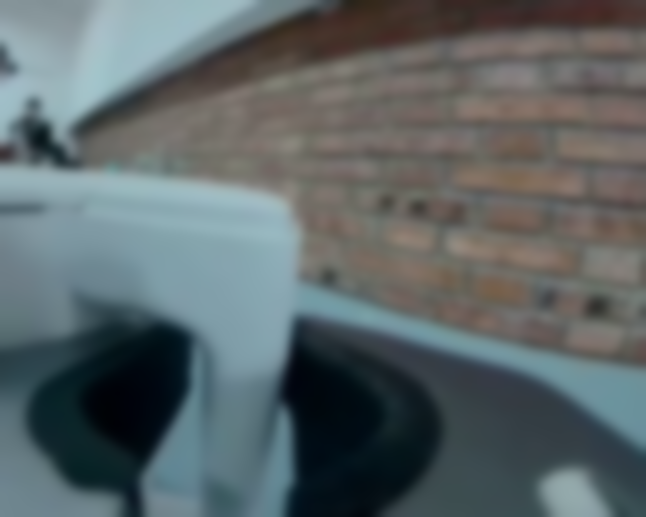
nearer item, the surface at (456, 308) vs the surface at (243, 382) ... The surface at (243, 382).
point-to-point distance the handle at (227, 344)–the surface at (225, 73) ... 94.4 cm.
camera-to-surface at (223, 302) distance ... 6.7 cm.
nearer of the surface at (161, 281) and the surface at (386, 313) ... The surface at (161, 281).
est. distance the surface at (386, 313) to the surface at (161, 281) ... 53.3 cm.
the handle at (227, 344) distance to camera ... 7.2 cm.
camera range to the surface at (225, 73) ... 71.9 cm.
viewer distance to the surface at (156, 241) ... 5.8 cm.
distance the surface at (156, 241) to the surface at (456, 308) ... 53.7 cm.
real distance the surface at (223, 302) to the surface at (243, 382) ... 2.7 cm.
